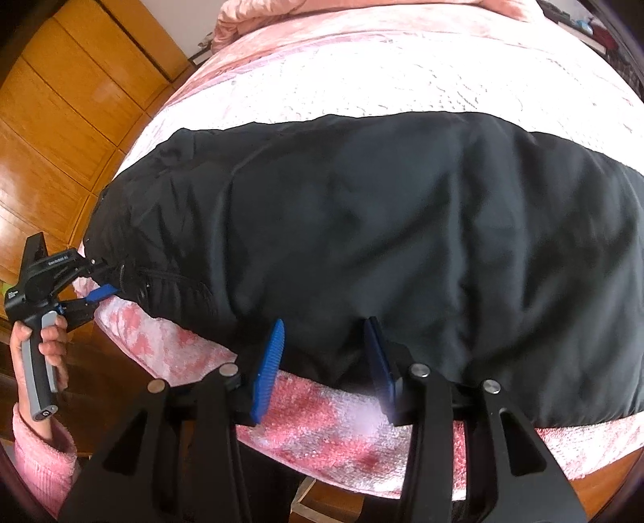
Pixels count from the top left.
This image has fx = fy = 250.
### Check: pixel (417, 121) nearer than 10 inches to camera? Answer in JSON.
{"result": true}

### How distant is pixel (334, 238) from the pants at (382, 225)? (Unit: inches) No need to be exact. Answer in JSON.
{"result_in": 1}

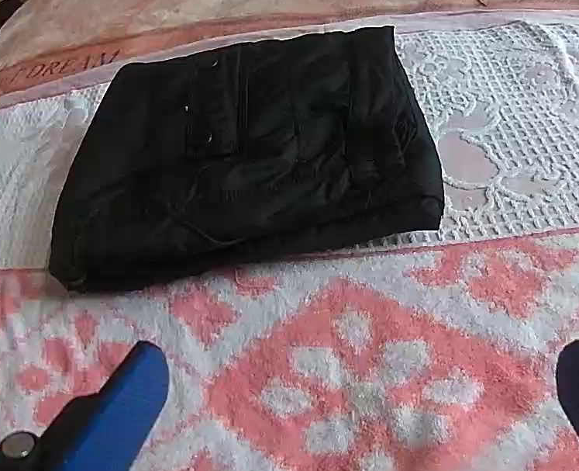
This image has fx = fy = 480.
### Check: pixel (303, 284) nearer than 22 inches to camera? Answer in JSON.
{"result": true}

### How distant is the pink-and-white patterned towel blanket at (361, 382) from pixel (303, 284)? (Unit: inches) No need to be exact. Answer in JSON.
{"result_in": 4}

